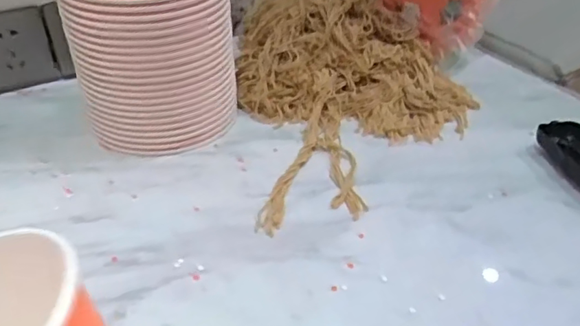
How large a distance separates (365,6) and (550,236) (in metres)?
0.36

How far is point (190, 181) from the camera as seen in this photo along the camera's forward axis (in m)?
0.54

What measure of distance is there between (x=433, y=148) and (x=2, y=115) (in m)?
0.49

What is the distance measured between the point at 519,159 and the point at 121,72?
41.0 cm

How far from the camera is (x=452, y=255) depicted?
1.476 feet

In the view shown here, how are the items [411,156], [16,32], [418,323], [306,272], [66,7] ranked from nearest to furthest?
[418,323]
[306,272]
[66,7]
[411,156]
[16,32]

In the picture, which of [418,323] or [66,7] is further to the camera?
[66,7]

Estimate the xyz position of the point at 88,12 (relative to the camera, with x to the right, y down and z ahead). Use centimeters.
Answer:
(-18.2, -13.6, 50.5)

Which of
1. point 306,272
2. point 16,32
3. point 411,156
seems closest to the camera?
point 306,272

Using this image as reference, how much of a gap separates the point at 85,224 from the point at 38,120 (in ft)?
0.69

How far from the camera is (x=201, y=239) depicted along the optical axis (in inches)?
18.76

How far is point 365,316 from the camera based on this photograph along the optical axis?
412 millimetres

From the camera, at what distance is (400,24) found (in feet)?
2.26

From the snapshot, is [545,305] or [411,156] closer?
[545,305]

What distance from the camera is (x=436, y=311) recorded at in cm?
41.6

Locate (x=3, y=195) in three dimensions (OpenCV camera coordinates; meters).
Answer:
(-0.268, 0.031, 0.519)

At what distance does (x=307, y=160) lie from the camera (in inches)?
22.32

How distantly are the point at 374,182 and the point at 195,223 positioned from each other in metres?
0.18

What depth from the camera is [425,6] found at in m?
0.66

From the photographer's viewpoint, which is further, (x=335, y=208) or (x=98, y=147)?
(x=98, y=147)

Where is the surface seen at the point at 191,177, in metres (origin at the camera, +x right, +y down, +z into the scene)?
(-0.097, 0.014, 0.545)

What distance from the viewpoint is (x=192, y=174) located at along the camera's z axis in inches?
21.59

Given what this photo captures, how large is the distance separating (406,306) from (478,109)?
1.070 ft
